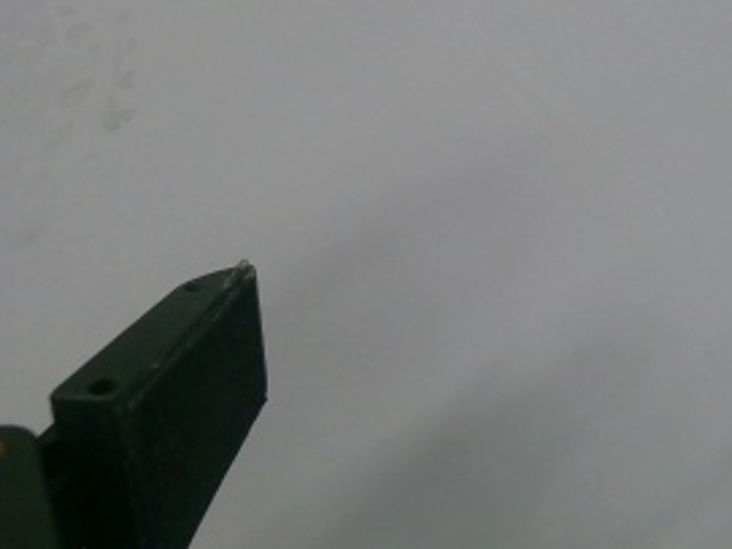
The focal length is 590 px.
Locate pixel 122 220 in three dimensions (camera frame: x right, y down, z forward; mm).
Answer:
(-79, -18, 205)

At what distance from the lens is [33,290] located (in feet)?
0.644

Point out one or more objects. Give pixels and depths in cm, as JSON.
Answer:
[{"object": "white table", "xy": [482, 109], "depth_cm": 19.7}]

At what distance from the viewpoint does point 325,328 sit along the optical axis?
165mm

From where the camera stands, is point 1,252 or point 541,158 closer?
point 541,158

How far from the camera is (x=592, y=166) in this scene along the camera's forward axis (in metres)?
0.174

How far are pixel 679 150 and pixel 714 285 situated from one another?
4.9 centimetres

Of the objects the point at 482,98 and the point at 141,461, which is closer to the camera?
the point at 141,461

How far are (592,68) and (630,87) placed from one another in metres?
0.016

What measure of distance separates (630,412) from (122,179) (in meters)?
0.181

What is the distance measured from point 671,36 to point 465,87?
0.253 feet

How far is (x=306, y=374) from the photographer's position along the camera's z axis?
0.523 ft

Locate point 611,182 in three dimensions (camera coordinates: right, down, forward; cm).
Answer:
(7.4, -2.8, 16.9)

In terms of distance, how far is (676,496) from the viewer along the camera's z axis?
121 millimetres

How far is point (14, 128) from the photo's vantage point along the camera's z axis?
244 mm

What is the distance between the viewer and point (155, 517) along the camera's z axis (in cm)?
7.1

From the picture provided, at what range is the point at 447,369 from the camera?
0.494 ft

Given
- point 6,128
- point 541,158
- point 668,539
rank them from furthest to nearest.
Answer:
point 6,128, point 541,158, point 668,539
